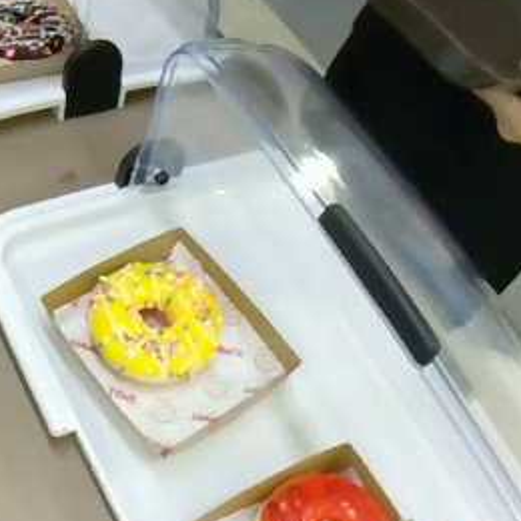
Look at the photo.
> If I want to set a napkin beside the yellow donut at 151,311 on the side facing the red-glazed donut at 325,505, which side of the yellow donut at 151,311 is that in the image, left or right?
Right
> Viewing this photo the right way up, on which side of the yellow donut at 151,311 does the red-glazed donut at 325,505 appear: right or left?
Right
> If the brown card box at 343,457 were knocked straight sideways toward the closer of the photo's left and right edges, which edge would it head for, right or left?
Right
